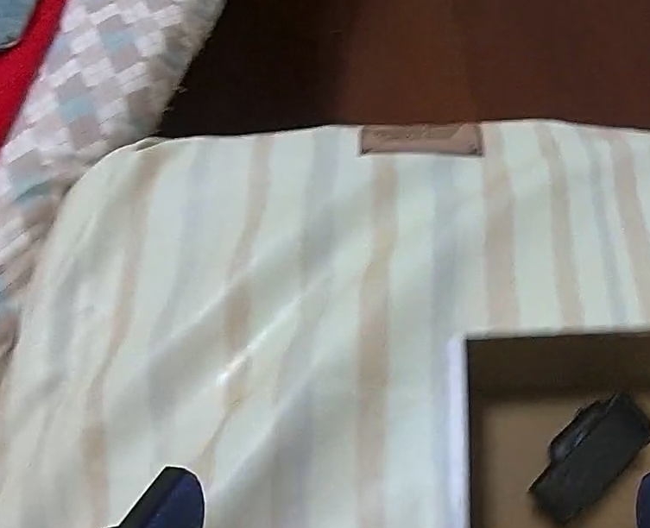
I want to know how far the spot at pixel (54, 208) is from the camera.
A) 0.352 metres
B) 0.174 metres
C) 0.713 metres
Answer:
A) 0.352 metres
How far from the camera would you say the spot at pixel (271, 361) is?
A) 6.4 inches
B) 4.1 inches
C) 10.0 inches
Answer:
C) 10.0 inches
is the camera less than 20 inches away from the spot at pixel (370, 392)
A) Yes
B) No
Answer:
A) Yes
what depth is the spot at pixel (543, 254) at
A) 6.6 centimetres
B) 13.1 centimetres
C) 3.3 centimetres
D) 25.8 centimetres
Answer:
D) 25.8 centimetres
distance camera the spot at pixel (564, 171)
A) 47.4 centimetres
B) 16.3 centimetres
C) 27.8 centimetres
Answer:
C) 27.8 centimetres
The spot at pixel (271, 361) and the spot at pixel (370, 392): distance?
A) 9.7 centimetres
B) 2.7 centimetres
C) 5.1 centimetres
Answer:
C) 5.1 centimetres
